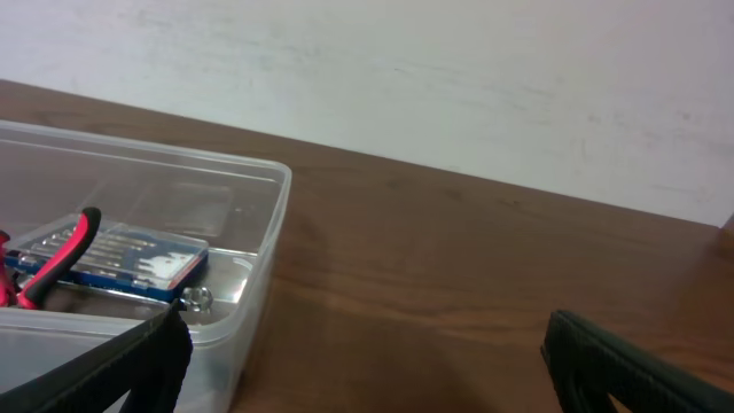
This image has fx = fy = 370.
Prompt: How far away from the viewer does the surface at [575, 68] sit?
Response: 50.3 centimeters

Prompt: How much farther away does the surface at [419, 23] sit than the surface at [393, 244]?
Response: 7.4 centimeters

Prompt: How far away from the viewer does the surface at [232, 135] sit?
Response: 58.1 centimeters

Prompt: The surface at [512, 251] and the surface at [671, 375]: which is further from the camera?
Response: The surface at [512, 251]

